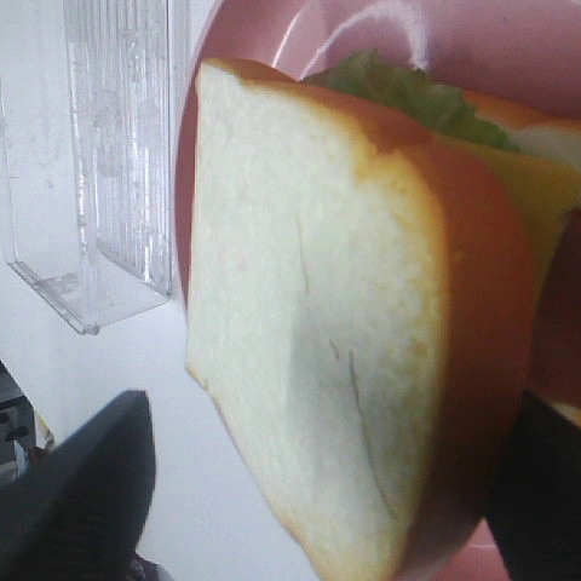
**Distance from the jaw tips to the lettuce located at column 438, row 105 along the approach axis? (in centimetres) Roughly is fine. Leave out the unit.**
5

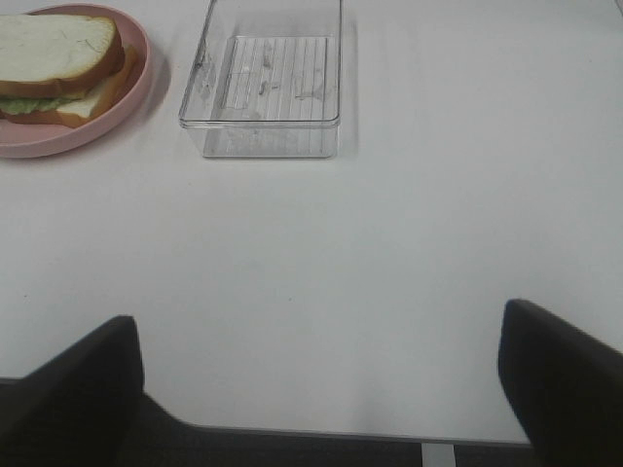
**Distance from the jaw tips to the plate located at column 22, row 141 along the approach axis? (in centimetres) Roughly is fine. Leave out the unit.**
35

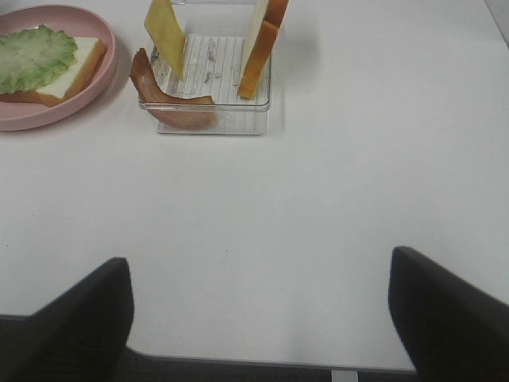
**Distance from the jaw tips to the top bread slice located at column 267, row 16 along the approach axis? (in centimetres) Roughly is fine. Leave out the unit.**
30

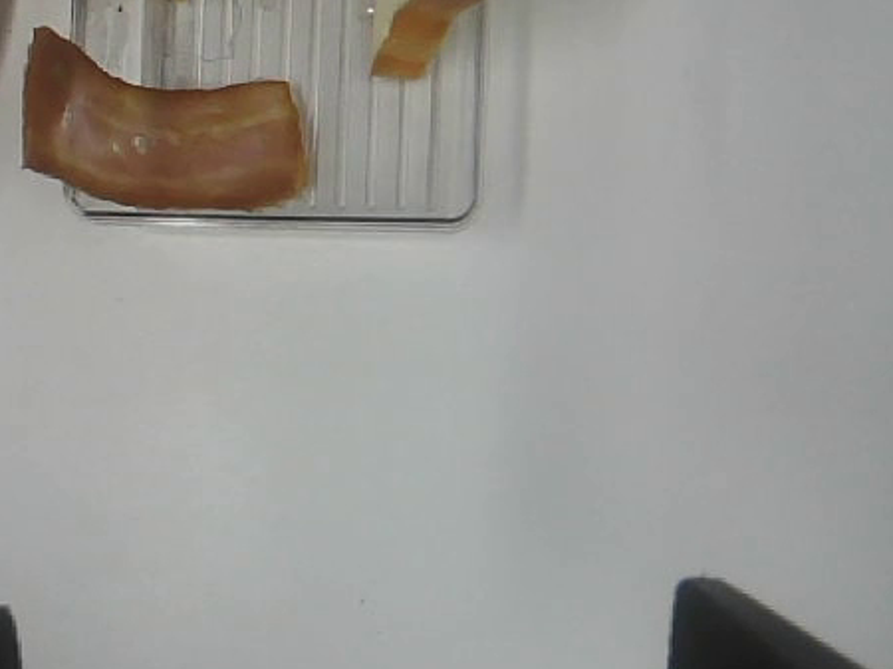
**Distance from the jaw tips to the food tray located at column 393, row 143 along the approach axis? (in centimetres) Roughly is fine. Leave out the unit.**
27

